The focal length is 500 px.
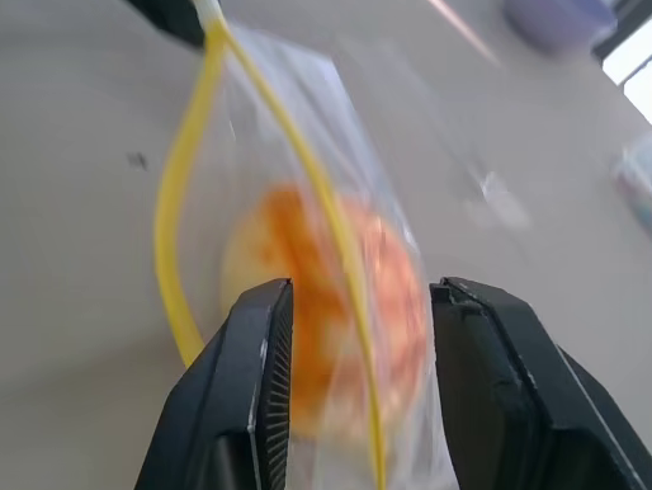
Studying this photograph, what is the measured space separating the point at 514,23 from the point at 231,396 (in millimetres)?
603

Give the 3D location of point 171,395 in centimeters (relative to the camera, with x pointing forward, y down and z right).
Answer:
(6.5, 2.0, -2.0)

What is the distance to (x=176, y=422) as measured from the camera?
6.1 centimetres

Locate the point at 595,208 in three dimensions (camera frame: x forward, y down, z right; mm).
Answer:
(411, -30, 222)

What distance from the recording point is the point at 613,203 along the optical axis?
0.431 meters

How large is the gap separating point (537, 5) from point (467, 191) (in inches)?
11.83

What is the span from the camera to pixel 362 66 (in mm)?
364

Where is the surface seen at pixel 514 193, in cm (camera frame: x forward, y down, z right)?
(36.5, -3.7, 13.7)

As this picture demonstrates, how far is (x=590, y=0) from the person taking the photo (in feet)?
1.867

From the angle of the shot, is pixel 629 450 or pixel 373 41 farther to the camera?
pixel 373 41

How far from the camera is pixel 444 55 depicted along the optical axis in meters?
0.442

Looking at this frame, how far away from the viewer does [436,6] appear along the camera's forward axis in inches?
19.58

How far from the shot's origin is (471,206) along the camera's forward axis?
330mm

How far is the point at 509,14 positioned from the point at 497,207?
0.331 metres

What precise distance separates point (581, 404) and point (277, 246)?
10.3 centimetres

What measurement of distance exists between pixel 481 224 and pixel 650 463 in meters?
0.274

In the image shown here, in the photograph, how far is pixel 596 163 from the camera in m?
0.459

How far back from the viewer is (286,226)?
0.154 metres
